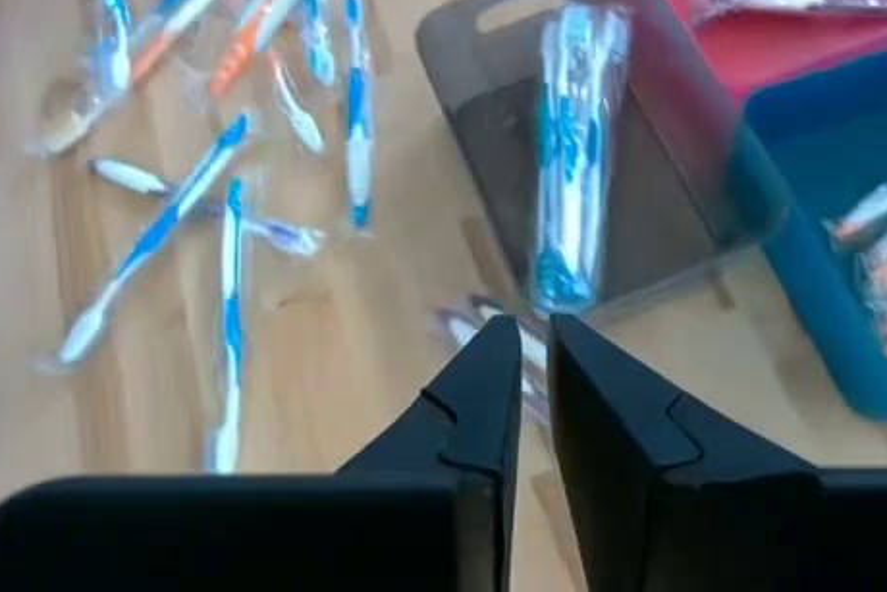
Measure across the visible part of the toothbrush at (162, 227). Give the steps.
Real size ≈ 18.9 cm
Opposite edges: (60, 364), (247, 116)
Apparent size = √((247 − 60)² + (364 − 116)²) = 311 px
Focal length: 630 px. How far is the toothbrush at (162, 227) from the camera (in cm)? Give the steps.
Distance = focal length × real size ÷ apparent size = 630 × 18.9 ÷ 311 = 38.3 cm
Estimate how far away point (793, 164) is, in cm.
38.3
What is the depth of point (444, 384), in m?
0.08
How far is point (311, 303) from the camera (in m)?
0.38
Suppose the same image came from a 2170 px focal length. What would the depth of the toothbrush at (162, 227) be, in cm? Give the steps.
Distance = focal length × real size ÷ apparent size = 2170 × 18.9 ÷ 311 = 131.9 cm
